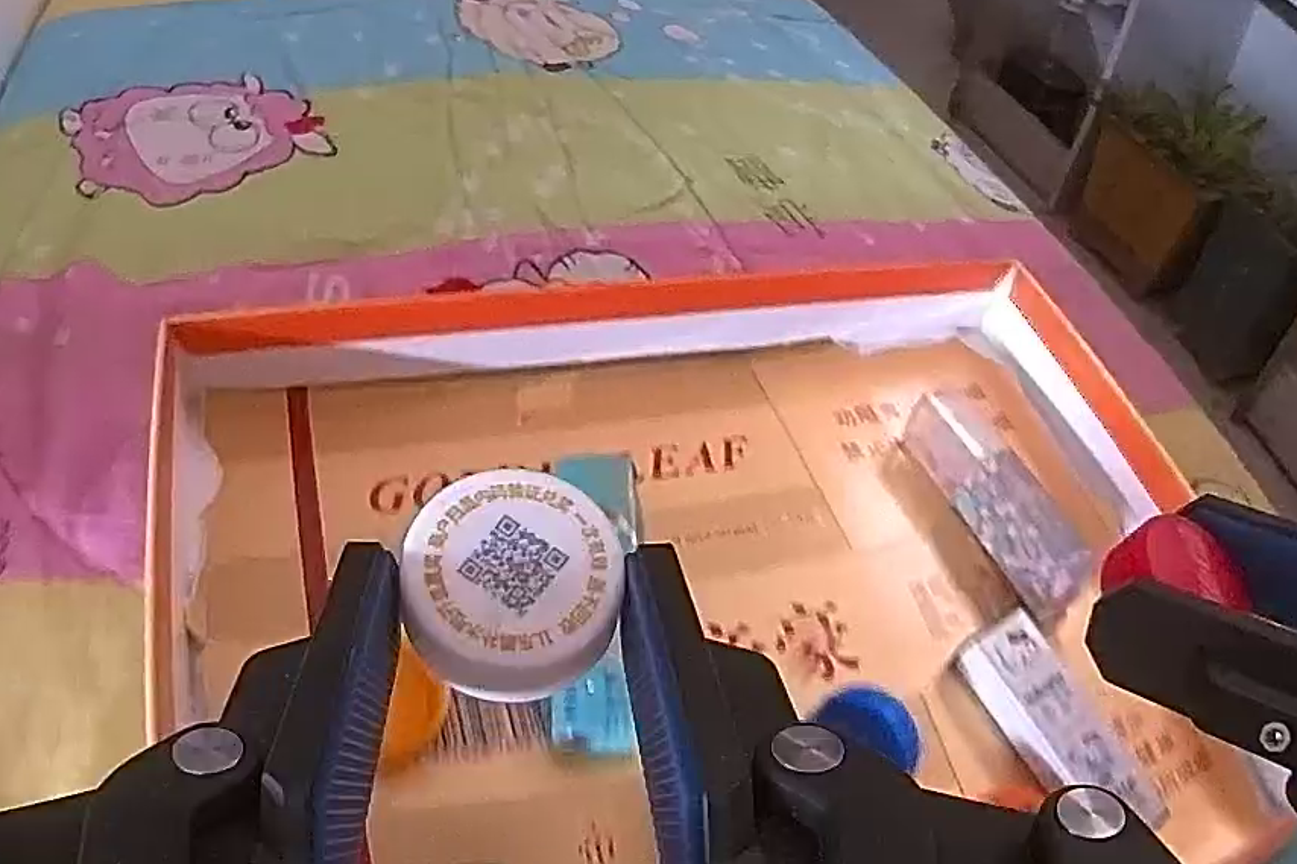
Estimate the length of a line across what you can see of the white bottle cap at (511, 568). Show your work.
Physical size ≈ 3.1 cm
Edge pixels: (511, 469), (511, 702)
Size in pixels = 702 − 469 = 233 px
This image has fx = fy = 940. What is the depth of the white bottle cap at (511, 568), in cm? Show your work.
Depth = focal length × physical size ÷ size in pixels = 940 × 3.1 ÷ 233 = 12.5 cm
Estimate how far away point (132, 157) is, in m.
0.37
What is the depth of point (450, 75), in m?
0.44
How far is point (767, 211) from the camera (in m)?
0.38
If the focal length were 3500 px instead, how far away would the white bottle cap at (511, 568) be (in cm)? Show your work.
Depth = focal length × physical size ÷ size in pixels = 3500 × 3.1 ÷ 233 = 46.6 cm
